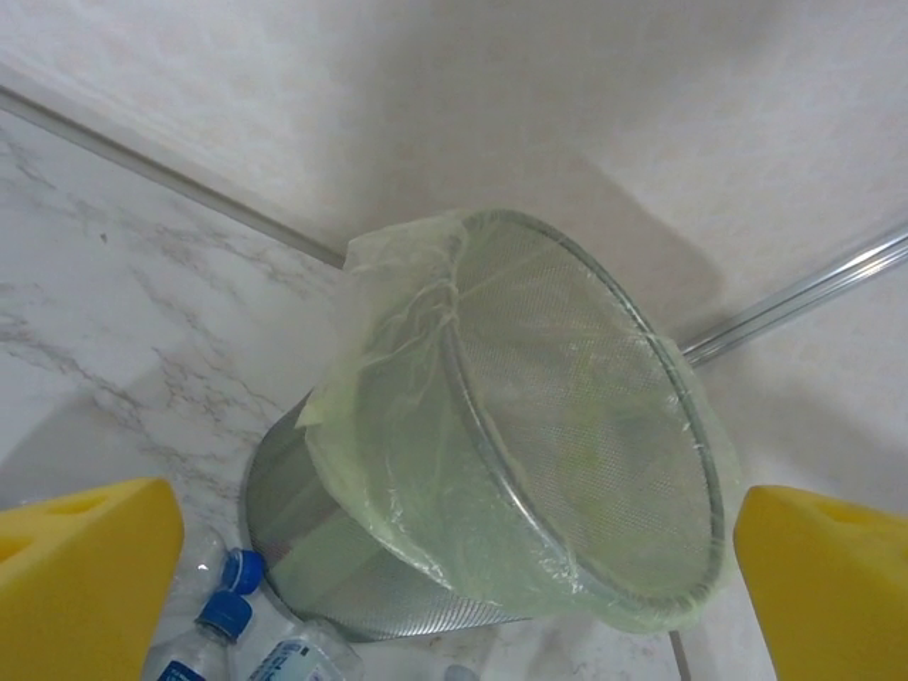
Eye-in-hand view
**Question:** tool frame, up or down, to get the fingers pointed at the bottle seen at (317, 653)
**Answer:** Down.

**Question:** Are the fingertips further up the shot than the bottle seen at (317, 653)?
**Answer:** Yes.

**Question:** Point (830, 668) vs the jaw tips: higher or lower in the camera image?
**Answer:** Lower.

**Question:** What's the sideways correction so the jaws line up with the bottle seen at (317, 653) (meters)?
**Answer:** 0.095 meters left.

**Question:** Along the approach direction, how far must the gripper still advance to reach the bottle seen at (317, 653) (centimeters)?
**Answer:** 15.0 centimeters.

